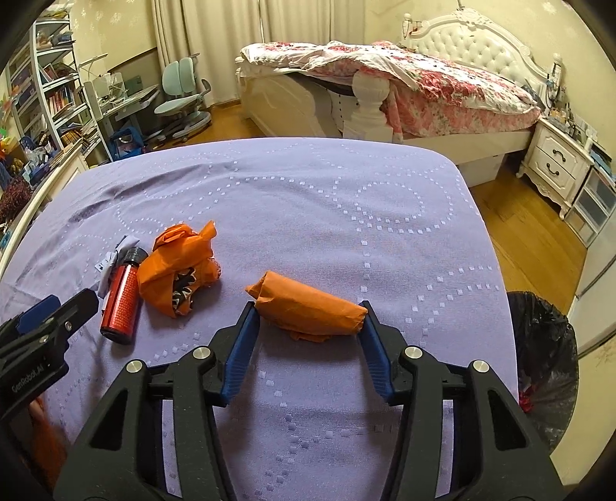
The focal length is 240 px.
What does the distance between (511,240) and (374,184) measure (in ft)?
3.893

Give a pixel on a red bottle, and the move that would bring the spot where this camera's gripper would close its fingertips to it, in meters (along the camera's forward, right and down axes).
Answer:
(121, 305), offset (-0.016, -0.120, -0.001)

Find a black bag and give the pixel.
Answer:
[539, 366]

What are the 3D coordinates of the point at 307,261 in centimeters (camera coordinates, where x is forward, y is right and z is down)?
(14.7, -0.1, 0.8)

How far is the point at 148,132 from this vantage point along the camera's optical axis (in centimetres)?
194.9

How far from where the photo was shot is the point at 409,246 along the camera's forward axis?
147mm

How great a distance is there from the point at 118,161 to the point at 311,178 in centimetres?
39.2

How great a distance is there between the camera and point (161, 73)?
1.633 meters

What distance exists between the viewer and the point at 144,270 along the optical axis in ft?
0.378

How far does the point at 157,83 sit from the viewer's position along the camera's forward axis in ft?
5.532

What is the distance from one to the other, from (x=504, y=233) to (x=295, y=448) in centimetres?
131.2

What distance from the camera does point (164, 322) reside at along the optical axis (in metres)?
0.125

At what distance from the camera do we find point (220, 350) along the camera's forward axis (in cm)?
7.6

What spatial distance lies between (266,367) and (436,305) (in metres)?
0.099

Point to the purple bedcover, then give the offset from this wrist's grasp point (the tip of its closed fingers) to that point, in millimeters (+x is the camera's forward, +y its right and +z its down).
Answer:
(347,212), offset (43, 27, -63)

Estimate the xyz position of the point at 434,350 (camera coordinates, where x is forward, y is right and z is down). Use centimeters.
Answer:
(10.3, 6.5, 5.3)

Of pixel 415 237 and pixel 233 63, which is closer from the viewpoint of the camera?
pixel 415 237

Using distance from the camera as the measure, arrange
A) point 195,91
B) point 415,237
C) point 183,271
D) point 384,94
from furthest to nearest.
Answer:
point 195,91 > point 384,94 > point 415,237 > point 183,271

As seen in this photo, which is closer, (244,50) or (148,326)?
(148,326)

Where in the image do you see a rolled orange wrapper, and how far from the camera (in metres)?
[308, 308], 0.098 metres

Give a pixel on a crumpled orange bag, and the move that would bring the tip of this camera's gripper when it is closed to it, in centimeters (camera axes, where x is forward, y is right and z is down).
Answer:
[175,270], offset (-1.4, -7.5, -2.5)

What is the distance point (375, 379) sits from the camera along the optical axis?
3.04 inches
